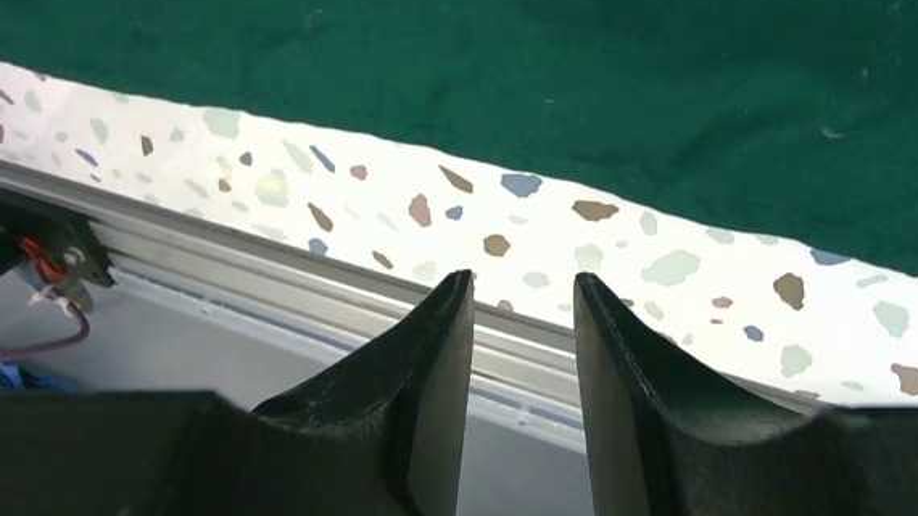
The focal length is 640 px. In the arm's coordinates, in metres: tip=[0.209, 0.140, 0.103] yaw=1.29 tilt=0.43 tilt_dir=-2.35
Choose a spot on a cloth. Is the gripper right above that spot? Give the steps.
Cloth: at (743, 18)
Where the gripper would land: (623, 102)
Error right in the picture ~ 0.033 m
Error up in the picture ~ 0.034 m
Picture right, in the arm's axes = (cos(yaw), sin(yaw)) = (cos(1.29), sin(1.29)) = (0.277, 0.961)
Picture up, in the arm's axes = (-sin(yaw), cos(yaw)) = (-0.961, 0.277)
Move = error right * picture right + error up * picture up = 0.033 * (0.277, 0.961) + 0.034 * (-0.961, 0.277) = (-0.024, 0.041) m
New position = tip + move = (0.209, 0.140) + (-0.024, 0.041) = (0.185, 0.181) m
Length of the move = sqrt((-0.024)**2 + 0.041**2) = 0.048 m
Lined up (within 0.02 m)? 0.048 >= 0.02, so no
